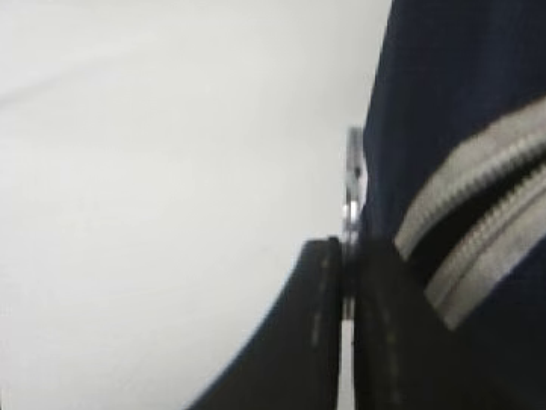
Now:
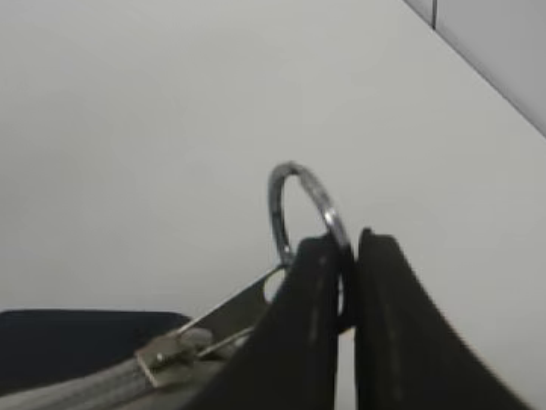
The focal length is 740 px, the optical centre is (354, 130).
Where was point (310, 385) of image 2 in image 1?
on the gripper
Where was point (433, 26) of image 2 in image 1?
out of view
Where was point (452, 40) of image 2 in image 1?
out of view
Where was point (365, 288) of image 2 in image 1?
on the gripper
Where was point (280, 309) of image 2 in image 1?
on the gripper
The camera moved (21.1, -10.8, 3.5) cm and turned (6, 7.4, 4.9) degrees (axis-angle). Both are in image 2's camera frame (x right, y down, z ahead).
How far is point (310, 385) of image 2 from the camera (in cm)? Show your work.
Same point in image 1: it moves with the camera, so can't triangulate
Depth: about 7.7 cm
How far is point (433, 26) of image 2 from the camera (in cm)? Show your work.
Same point in image 1: out of view, so can't triangulate
Depth: about 53.1 cm
